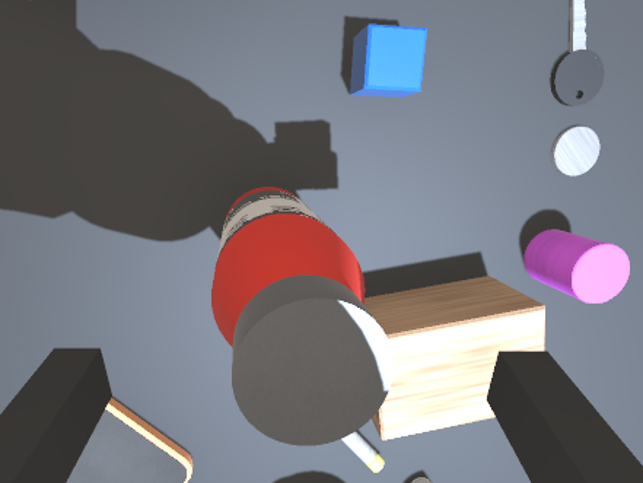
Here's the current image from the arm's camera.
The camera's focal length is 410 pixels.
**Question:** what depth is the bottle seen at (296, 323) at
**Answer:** about 7 centimeters

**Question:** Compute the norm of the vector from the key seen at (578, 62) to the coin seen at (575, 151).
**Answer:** about 4 centimeters

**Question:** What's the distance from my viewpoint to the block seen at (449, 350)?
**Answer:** about 18 centimeters

